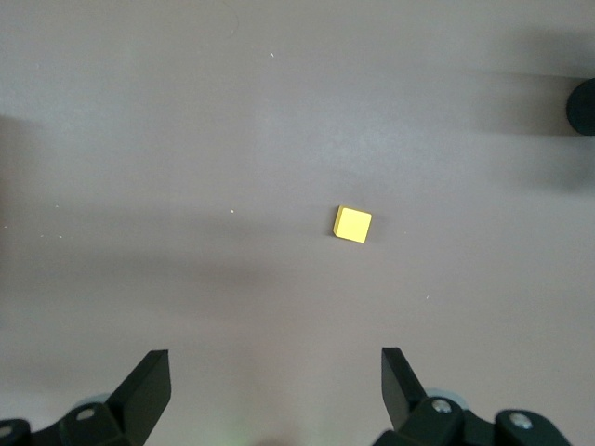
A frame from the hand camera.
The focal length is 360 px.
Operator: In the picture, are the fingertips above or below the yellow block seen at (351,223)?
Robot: Below.
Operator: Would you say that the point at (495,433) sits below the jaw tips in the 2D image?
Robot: Yes.
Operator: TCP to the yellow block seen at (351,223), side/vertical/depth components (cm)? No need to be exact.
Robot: Right 10 cm; up 1 cm; forward 43 cm.
